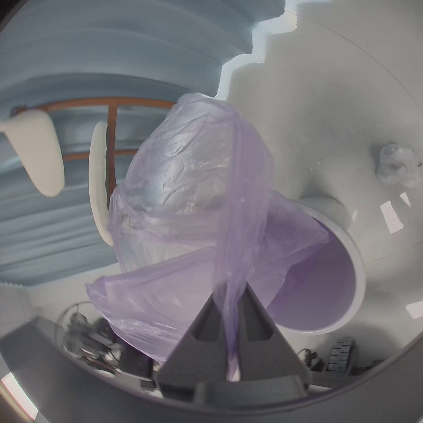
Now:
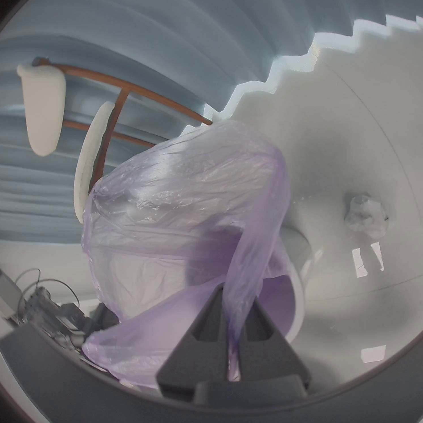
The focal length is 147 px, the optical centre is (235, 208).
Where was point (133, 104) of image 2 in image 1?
[126, 116]
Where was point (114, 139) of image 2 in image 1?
[118, 157]
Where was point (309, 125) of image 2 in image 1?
[313, 83]
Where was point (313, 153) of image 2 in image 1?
[325, 111]
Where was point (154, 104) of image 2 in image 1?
[145, 109]
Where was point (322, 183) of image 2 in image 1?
[343, 140]
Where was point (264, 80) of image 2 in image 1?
[250, 51]
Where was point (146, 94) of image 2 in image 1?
[135, 102]
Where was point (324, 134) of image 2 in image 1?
[331, 89]
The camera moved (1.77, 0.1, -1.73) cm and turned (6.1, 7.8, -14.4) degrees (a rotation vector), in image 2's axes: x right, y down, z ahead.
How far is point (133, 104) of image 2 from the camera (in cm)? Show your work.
Same point in image 1: (126, 116)
Lens distortion: too large to triangulate
Depth by eye ≈ 47.5 cm
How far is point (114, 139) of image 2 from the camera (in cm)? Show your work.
Same point in image 1: (118, 157)
Lens distortion: too large to triangulate
Depth by eye ≈ 60.1 cm
